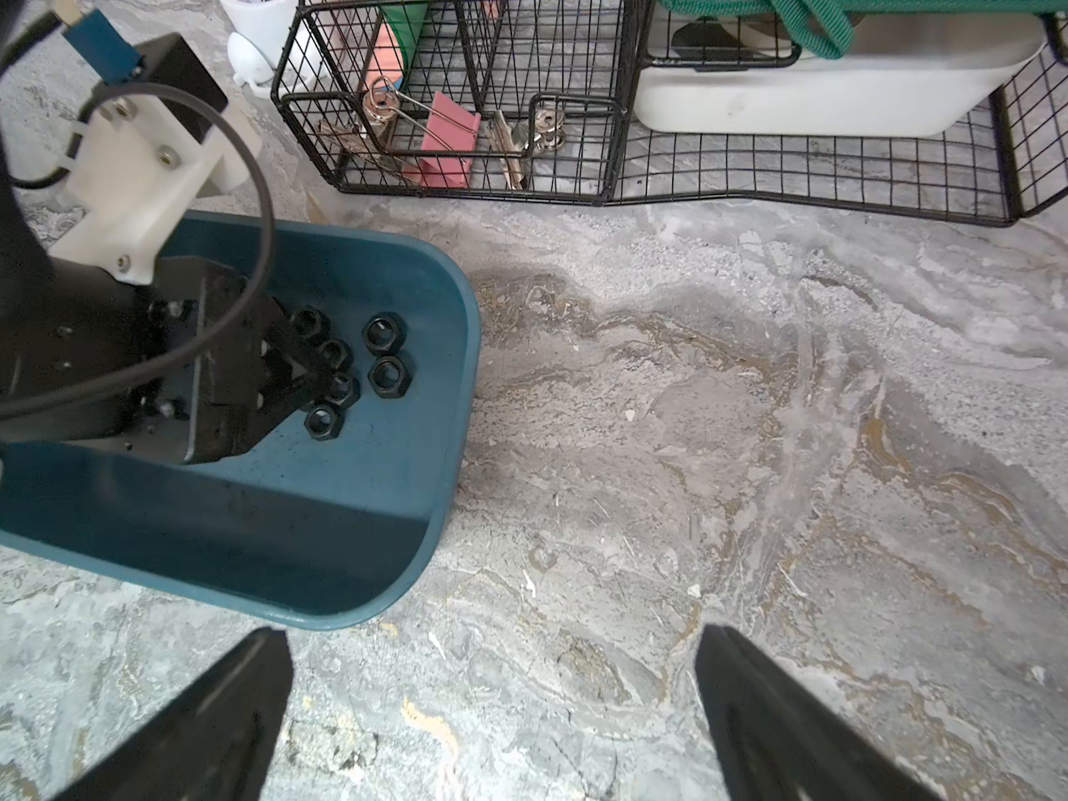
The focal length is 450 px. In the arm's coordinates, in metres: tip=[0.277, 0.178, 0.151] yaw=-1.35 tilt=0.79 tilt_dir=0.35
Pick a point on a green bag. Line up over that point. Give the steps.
Green bag: at (827, 37)
Where the gripper would land: (538, 593)
Gap right in the image ≈ 0.130 m
Gap up in the image ≈ 0.210 m
Image right, in the arm's axes = (cos(yaw), sin(yaw)) = (cos(-1.35), sin(-1.35)) = (0.219, -0.976)
Image up, in the arm's axes = (-sin(yaw), cos(yaw)) = (0.976, 0.219)
Move = gap right × image right + gap up × image up = 0.130 × (0.219, -0.976) + 0.210 × (0.976, 0.219) = (0.233, -0.081) m
Target = tip + move = (0.277, 0.178) + (0.233, -0.081) = (0.510, 0.097) m
Distance to move = √(0.233² + (-0.081)²) = 0.247 m
Lined up to begin with (within 0.02 m)? 0.247 ≥ 0.02, so no
